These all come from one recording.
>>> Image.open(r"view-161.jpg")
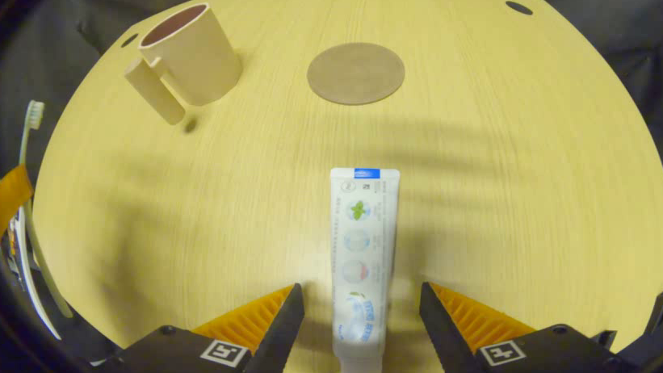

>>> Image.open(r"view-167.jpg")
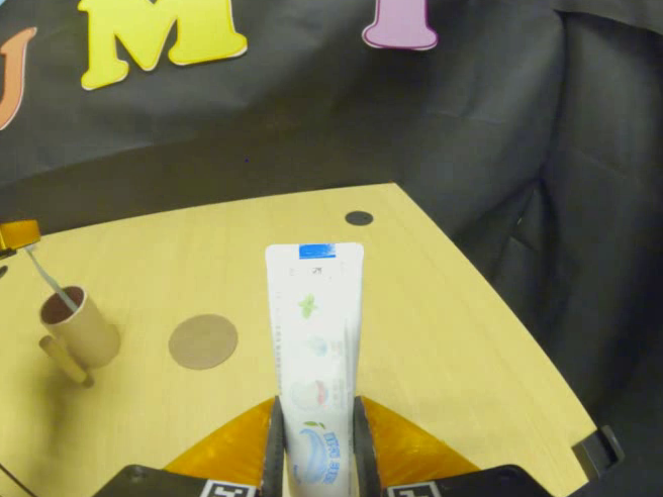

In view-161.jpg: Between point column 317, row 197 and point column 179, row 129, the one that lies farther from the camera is point column 179, row 129.
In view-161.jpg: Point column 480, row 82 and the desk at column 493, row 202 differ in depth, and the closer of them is the desk at column 493, row 202.
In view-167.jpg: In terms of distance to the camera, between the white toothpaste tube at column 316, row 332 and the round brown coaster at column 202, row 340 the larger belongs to the round brown coaster.
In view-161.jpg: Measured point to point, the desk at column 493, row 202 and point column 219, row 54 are 26 cm apart.
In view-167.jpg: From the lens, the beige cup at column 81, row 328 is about 27 cm away.
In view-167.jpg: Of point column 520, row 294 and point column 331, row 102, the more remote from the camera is point column 520, row 294.
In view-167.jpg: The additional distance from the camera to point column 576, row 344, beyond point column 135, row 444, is 40 cm.
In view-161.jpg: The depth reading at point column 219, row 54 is 19 cm.
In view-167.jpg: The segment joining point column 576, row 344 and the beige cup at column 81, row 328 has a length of 99 cm.
